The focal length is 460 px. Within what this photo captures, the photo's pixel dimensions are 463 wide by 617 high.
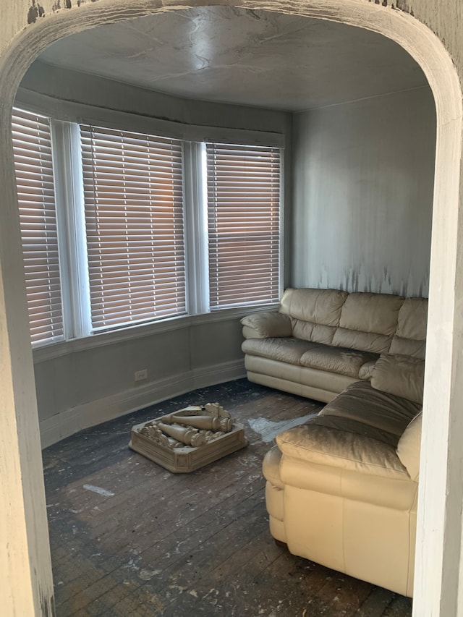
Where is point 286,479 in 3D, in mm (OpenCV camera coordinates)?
(242, 759, 2055)

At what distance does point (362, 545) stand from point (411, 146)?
11.8 ft

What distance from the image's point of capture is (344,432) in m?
2.08

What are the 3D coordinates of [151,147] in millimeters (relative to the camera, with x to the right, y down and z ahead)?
(-707, -1421, 4109)

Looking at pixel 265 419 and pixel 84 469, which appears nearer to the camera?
pixel 84 469

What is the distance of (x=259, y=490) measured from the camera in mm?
2826

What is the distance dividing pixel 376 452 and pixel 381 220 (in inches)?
125

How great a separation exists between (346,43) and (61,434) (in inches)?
135

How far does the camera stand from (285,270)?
5.38 metres

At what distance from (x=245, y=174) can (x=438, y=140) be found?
393 cm

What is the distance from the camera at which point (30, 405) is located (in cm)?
132

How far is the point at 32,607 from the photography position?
1325 millimetres

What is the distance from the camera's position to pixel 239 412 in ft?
13.3

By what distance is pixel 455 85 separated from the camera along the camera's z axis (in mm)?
1012

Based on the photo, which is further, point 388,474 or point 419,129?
point 419,129

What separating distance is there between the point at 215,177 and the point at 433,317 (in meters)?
3.84

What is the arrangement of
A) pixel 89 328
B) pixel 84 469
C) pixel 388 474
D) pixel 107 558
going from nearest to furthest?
pixel 388 474 < pixel 107 558 < pixel 84 469 < pixel 89 328

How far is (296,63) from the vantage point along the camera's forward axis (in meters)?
3.41

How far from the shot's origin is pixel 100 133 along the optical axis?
12.2ft

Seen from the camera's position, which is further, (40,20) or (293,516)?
(293,516)

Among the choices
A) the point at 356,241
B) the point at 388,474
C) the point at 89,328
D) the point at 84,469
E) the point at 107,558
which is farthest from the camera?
the point at 356,241

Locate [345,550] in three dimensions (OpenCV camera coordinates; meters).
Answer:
(0.48, 1.03, 1.97)

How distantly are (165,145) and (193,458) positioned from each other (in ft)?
9.04
